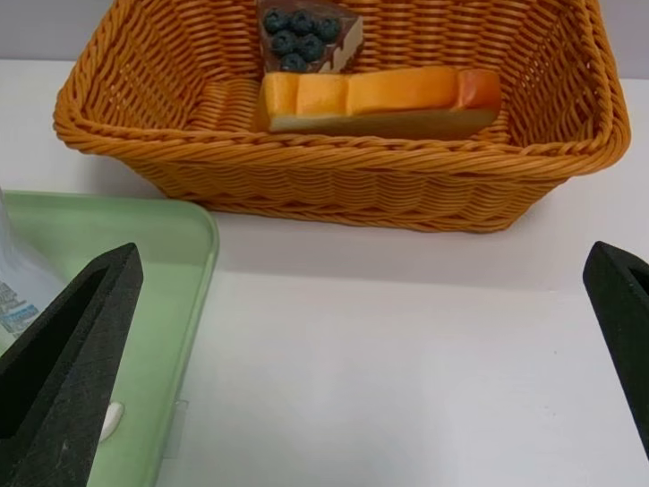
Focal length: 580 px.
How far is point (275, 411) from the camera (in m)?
0.296
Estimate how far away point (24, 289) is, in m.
0.276
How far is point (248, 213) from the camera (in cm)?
37.1
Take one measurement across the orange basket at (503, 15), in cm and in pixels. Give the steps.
True size ≈ 29.6 cm
Opposite edges: (58, 96), (622, 96)
Size in pixels = 622 - 58 = 564 px
